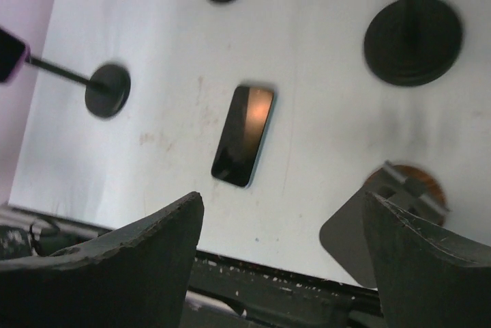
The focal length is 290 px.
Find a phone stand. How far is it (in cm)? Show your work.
Pixel: (412, 39)
Opposite edges: (364, 43), (461, 43)
Size in the image = 461 - 364 = 97 px
Physical size: about 10.8 cm
Depth = focal length * physical size / size in the image = 290 * 10.8 / 97 = 32.3 cm
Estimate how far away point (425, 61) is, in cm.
33.4
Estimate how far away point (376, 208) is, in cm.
12.5
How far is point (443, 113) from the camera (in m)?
0.332
